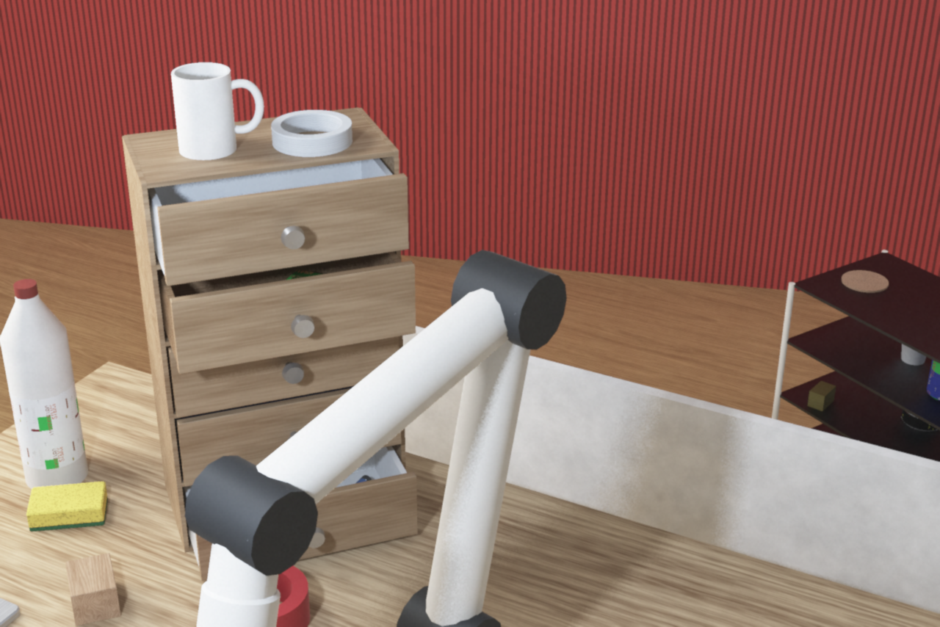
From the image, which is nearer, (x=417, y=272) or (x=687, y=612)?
(x=687, y=612)

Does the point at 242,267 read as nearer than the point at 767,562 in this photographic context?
Yes

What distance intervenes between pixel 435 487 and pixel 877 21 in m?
2.451

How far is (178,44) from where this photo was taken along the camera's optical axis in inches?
168.55

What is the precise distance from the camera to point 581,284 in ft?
14.079

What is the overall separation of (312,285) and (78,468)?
0.566m

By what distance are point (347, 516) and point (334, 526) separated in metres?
0.021

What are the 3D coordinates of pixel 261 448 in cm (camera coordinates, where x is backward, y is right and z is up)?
(-178.9, -27.1, -17.7)

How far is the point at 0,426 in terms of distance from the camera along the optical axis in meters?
3.561

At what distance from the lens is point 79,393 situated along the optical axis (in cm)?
218.9

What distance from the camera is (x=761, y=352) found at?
3920 millimetres

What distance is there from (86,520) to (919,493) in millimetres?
1129

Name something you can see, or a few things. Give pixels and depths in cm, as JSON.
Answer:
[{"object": "bottle", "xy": [42, 392], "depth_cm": 187.7}, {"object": "block", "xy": [92, 589], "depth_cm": 169.4}]

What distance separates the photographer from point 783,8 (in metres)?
3.863

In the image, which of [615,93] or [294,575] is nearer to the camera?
[294,575]

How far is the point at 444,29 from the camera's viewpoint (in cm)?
408.8

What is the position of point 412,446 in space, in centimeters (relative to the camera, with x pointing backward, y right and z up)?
(-224.1, -9.4, -21.8)

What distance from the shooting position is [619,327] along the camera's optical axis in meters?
4.048
